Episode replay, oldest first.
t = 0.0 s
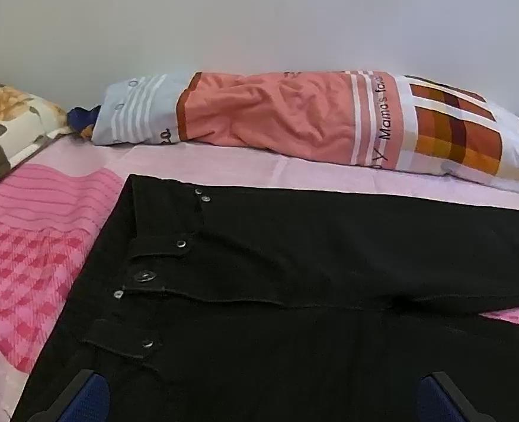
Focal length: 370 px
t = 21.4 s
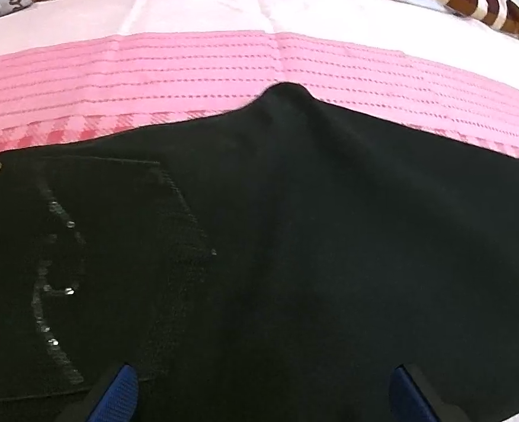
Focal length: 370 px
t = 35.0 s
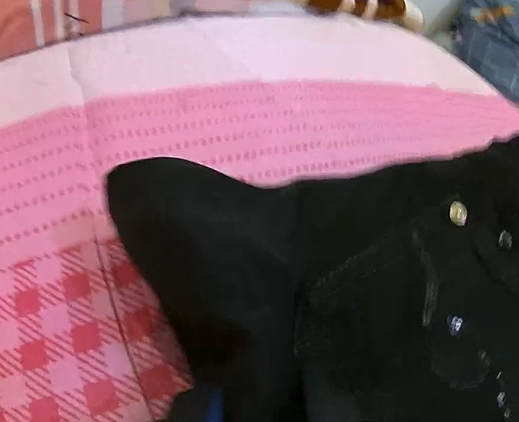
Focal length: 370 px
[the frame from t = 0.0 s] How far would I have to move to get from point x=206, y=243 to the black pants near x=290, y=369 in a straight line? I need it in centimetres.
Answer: 15.5 centimeters
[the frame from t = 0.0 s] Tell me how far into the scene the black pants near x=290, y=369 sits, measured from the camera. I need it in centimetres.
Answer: 21.5 centimeters
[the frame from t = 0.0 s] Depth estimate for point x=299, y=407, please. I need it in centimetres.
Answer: 19.4 centimeters
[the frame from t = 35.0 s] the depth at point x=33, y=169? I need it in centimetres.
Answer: 19.2 centimeters
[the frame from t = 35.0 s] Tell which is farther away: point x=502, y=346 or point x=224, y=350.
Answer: point x=502, y=346
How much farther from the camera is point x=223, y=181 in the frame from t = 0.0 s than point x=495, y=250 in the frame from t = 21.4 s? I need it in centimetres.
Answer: 27.3 centimeters
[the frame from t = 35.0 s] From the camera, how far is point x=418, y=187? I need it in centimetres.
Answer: 17.6 centimeters
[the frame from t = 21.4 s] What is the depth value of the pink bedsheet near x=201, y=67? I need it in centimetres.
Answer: 29.0 centimeters
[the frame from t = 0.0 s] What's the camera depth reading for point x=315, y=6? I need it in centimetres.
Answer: 57.4 centimeters
